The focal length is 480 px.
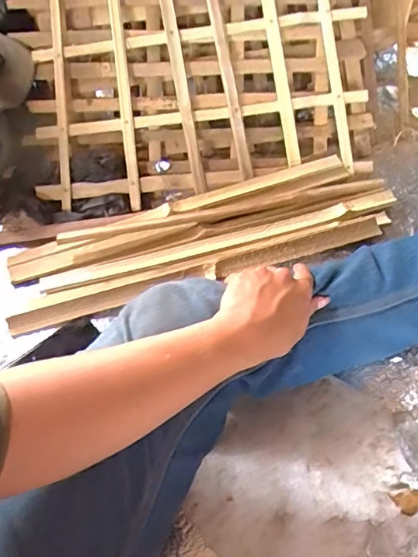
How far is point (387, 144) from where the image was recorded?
80.8cm

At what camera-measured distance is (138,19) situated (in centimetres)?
74.5

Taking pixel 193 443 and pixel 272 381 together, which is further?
pixel 272 381

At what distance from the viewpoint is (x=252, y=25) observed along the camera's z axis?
28.98 inches

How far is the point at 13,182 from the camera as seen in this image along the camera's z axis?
2.461 feet

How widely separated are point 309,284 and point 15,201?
0.488 m

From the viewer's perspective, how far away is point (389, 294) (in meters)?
0.532

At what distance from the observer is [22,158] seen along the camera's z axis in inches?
29.80

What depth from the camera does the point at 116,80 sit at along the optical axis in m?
0.748

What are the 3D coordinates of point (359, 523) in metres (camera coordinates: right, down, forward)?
(0.152, 0.248, 0.484)

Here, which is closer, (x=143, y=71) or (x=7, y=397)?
(x=7, y=397)

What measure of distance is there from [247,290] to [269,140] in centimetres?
40.3

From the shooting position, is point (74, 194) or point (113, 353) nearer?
point (113, 353)

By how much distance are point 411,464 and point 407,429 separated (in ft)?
0.117

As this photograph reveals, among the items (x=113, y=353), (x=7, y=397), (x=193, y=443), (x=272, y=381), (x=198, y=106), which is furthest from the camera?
(x=198, y=106)

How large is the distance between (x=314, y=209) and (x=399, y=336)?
0.238 metres

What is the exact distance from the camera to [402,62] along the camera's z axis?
31.13 inches

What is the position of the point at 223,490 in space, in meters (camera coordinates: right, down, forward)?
(0.015, 0.222, 0.500)

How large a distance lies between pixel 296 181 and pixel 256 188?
0.061m

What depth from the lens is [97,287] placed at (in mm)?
642

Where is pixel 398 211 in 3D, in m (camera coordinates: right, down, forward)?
(0.282, -0.100, 0.708)

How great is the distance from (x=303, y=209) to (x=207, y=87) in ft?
1.072

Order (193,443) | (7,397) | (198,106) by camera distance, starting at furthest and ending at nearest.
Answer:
(198,106) → (193,443) → (7,397)
